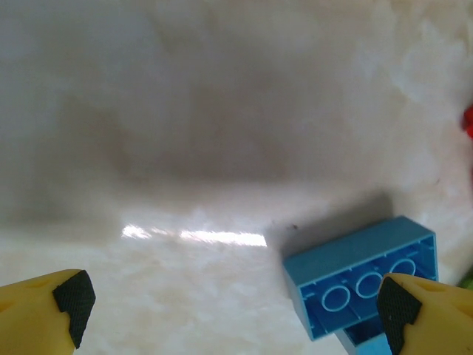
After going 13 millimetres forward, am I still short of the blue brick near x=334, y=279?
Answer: yep
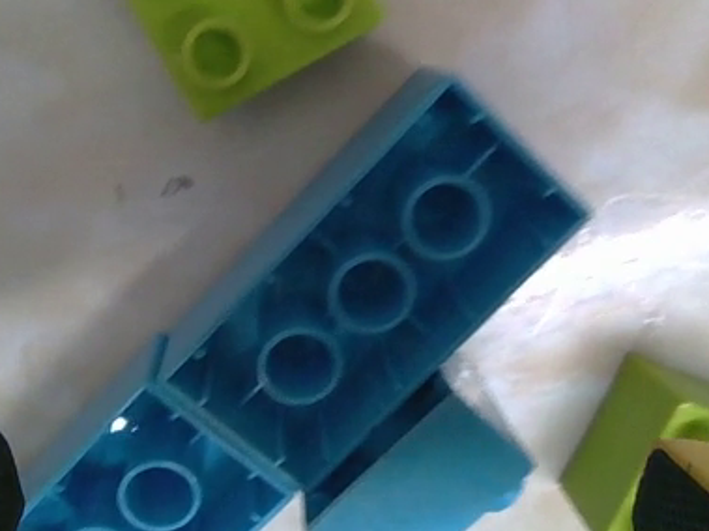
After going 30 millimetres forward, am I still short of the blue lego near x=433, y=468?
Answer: nope
